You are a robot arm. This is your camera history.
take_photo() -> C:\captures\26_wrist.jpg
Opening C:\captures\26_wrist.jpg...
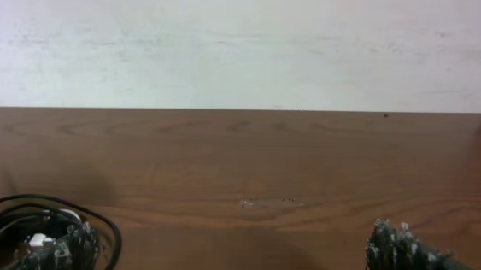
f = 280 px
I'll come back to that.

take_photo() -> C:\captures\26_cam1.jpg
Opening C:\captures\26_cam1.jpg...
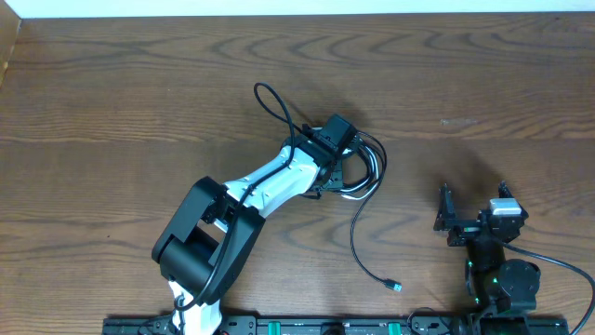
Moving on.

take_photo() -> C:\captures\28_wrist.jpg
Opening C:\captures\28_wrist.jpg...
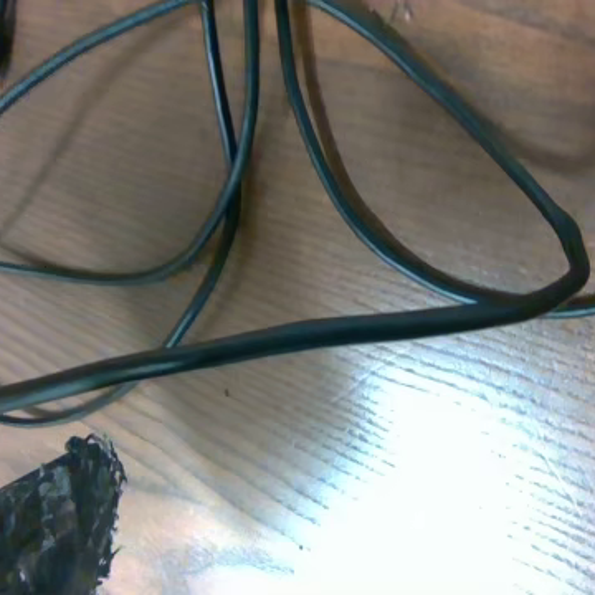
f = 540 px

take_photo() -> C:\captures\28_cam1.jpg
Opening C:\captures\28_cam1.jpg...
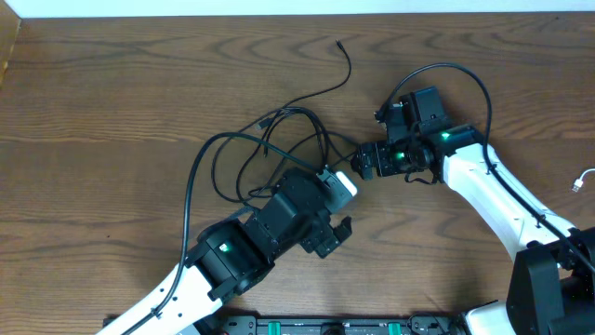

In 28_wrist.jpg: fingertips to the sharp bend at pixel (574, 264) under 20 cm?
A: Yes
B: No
A
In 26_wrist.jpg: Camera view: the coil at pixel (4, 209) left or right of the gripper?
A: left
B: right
A
